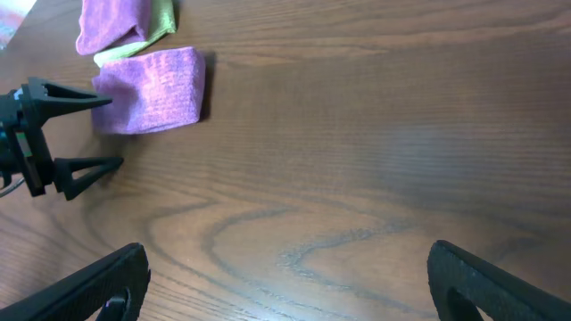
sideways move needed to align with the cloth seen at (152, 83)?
Left 17.4 centimetres

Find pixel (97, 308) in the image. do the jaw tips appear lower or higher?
Higher

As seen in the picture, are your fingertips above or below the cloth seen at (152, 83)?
Below

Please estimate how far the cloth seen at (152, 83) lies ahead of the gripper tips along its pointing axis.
31.3 centimetres

